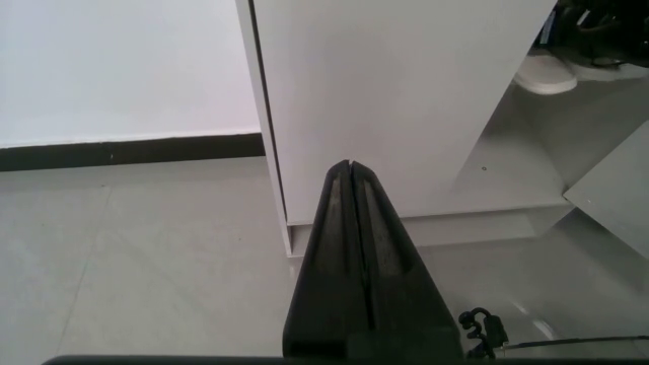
Looking at this photo, what's the depth of point [229, 33]? Answer in centimetres. No need to be exact. Leave out the unit. 46
Looking at this photo, what's the depth of point [270, 224]? Answer in centimetres. No need to be exact. Leave out the unit. 58
Looking at this photo, what's the depth of point [44, 200]? Answer in centimetres. No need to be exact. Leave out the unit. 59
Looking at this photo, what's the depth of point [394, 142]? Answer in centimetres. No need to be exact. Leave out the unit. 33
Looking at this photo, what's the depth of point [210, 171]? Answer in centimetres. No need to be exact. Leave out the unit. 63
Looking at this photo, what's the depth of point [204, 307]? Answer in centimetres. No need to be exact. Leave out the unit. 50
